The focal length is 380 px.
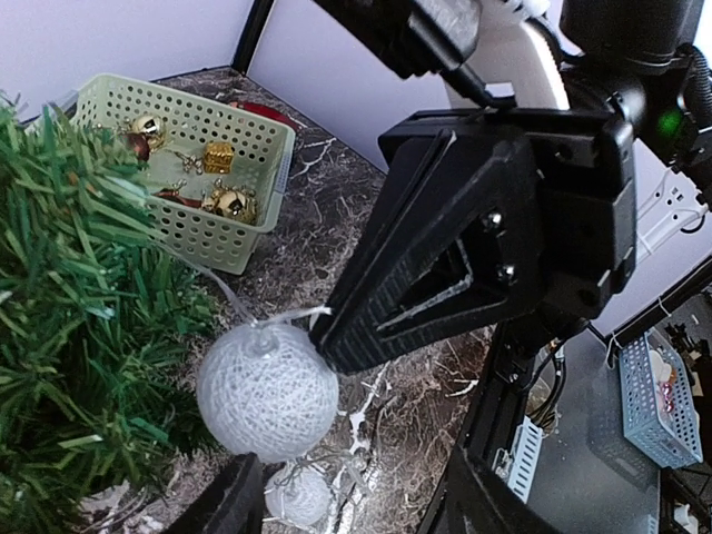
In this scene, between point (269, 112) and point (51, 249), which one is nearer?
point (51, 249)

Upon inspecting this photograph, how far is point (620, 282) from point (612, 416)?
62.1 cm

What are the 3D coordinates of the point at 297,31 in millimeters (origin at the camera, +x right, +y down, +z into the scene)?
(-101, -487, 680)

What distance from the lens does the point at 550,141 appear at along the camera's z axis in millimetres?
100

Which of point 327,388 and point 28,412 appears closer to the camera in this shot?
point 28,412

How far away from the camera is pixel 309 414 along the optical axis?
107mm

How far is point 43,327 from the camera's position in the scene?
73mm

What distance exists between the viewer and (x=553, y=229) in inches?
4.46

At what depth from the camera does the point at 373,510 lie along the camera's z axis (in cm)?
30.1

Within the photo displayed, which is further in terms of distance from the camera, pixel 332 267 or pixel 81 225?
pixel 332 267

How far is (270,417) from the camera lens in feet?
0.34

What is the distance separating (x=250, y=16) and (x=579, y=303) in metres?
0.83

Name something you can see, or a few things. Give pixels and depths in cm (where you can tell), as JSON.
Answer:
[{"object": "pale green basket", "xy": [213, 213]}, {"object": "white woven ball", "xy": [268, 389], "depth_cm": 10.4}]

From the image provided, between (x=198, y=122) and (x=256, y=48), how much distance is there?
0.41m

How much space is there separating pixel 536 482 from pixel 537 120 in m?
0.46

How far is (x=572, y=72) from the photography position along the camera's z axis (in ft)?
0.44

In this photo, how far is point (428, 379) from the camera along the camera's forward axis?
424mm

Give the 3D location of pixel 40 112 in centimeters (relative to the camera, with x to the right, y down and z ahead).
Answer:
(-47.4, -24.0, 42.4)
